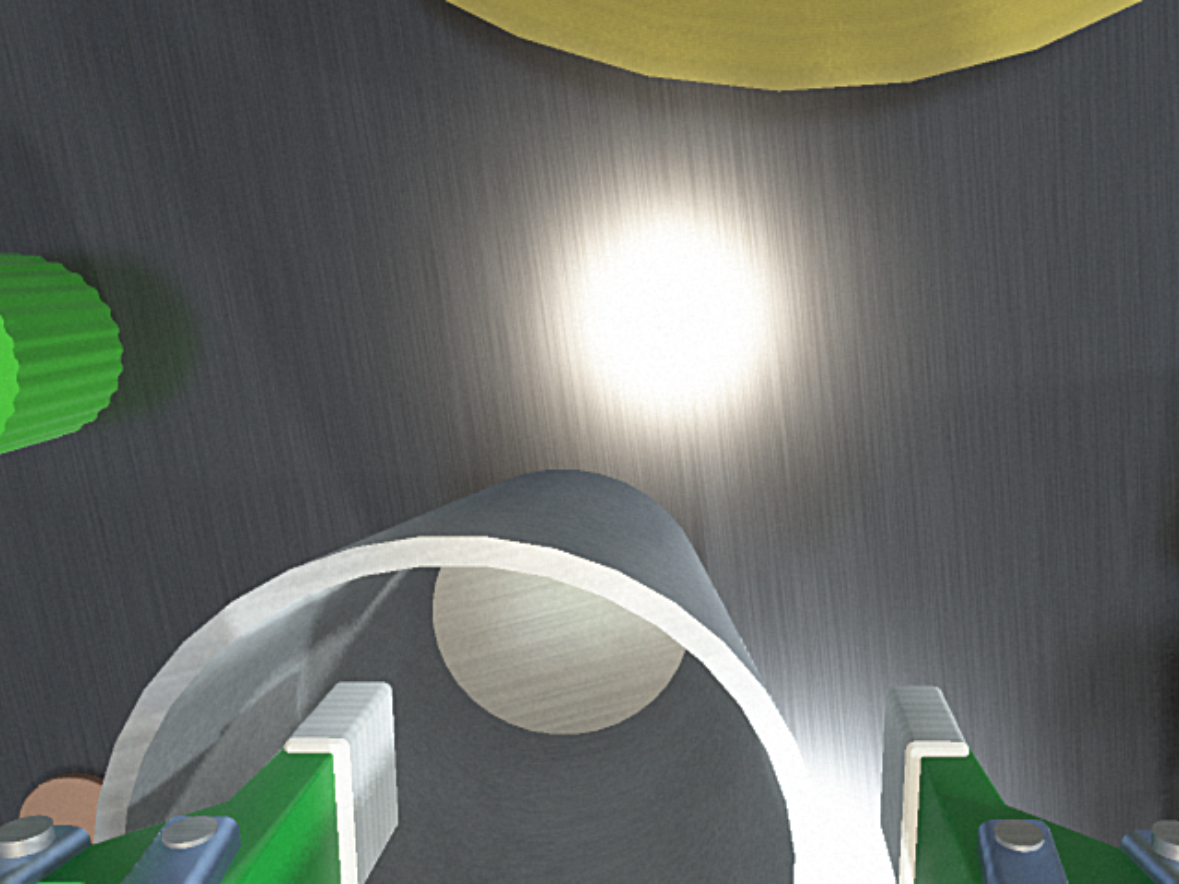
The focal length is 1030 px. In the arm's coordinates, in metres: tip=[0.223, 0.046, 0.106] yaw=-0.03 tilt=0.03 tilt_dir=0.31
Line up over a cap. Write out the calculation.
Cap: pixel (32, 352)
Where the gripper would land: (656, 605)
Error right in the image: about -0.094 m
Error up in the image: about 0.048 m
Image right, in the arm's axes = (cos(yaw), sin(yaw)) = (cos(-0.03), sin(-0.03)) = (1.000, -0.030)
Image up, in the arm's axes = (-sin(yaw), cos(yaw)) = (0.030, 1.000)
Move = error right * image right + error up * image up = -0.094 * (1.000, -0.030) + 0.048 * (0.030, 1.000) = (-0.093, 0.051) m
New position = tip + move = (0.223, 0.046) + (-0.093, 0.051) = (0.130, 0.097) m
Length of the move = sqrt((-0.093)^2 + 0.051^2) = 0.106 m
Already lined up (within 0.02 m)? 0.106 >= 0.02, so no
